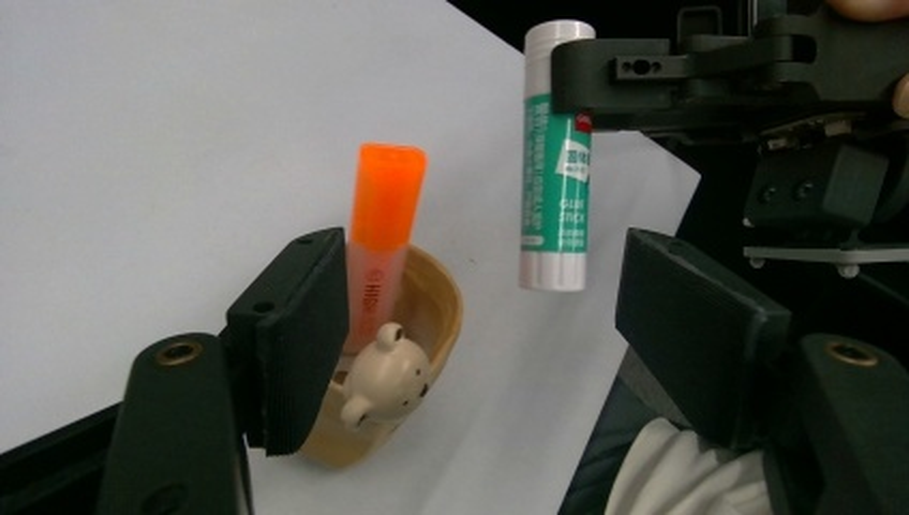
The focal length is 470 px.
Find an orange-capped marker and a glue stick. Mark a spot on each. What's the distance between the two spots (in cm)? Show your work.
Orange-capped marker: pixel (393, 166), depth ≈ 16.2 cm
Glue stick: pixel (556, 134), depth ≈ 16.5 cm
Gap across the image ≈ 5.9 cm
Depth gap = 16.5 - 16.2 = 0.3 cm
Straight-line distance = √(gap across the image² + depth gap²) = √(5.9² + 0.3²) = 5.9 cm
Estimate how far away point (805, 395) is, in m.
0.065
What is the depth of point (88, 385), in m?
0.204
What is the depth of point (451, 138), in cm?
38.7
